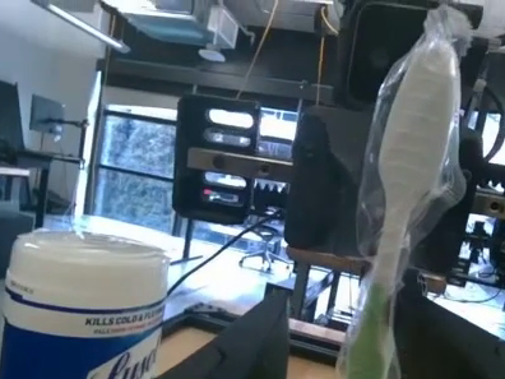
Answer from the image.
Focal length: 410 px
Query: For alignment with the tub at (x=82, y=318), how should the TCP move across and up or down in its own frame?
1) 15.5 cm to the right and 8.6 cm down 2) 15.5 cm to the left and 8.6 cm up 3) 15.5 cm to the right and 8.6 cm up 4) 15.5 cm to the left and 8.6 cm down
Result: 4)
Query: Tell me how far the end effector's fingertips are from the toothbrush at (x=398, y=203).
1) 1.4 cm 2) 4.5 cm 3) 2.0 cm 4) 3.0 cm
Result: 4)
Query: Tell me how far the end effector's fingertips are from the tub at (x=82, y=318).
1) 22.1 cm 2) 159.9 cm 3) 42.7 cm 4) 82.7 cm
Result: 1)
